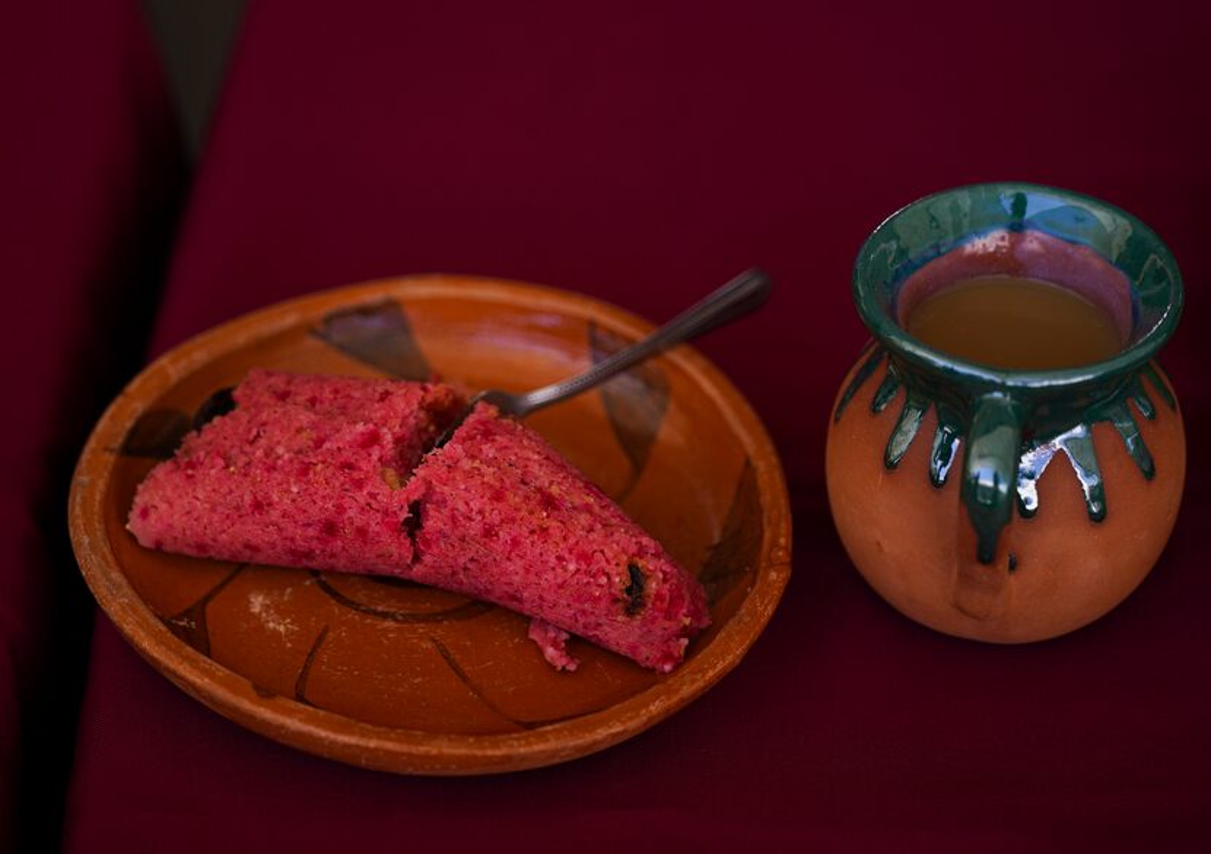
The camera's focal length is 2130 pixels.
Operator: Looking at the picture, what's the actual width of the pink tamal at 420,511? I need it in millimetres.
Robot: 53 millimetres.
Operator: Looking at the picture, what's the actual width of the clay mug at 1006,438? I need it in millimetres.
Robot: 89 millimetres.
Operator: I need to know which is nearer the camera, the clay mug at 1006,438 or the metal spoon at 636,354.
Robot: The clay mug.
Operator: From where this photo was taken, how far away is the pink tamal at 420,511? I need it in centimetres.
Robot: 57.2 centimetres.
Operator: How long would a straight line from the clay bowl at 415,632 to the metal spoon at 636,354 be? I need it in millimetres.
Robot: 121 millimetres.
